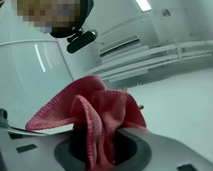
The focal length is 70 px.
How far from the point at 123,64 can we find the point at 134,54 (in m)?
0.250

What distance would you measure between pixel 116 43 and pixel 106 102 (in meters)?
1.426

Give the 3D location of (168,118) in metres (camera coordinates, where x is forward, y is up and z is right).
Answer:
(0.454, -0.260, 0.511)

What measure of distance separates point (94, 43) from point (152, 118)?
2028 millimetres

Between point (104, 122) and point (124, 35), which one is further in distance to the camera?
point (124, 35)

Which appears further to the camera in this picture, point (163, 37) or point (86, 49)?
point (86, 49)

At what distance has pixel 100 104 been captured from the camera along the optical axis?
92mm

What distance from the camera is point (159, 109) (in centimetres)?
58.3

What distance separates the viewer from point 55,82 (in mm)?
972

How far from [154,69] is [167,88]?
72.9 cm

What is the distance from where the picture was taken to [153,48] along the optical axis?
102.5cm

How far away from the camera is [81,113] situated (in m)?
0.084

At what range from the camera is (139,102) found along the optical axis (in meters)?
0.818

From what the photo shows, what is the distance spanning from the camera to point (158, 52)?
3.324 ft

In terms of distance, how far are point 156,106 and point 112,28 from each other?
183.7 centimetres

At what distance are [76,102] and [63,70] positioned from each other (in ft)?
4.254

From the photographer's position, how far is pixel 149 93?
0.876 meters

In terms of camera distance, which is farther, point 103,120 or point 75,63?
point 75,63

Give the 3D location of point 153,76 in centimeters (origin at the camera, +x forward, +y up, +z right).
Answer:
(129.0, 17.8, 93.1)

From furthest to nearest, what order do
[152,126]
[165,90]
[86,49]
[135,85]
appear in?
1. [86,49]
2. [135,85]
3. [165,90]
4. [152,126]

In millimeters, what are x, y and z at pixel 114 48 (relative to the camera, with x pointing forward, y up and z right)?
(1263, 680, 152)

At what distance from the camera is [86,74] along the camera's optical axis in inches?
60.23

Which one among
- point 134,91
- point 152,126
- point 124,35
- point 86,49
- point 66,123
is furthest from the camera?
point 86,49
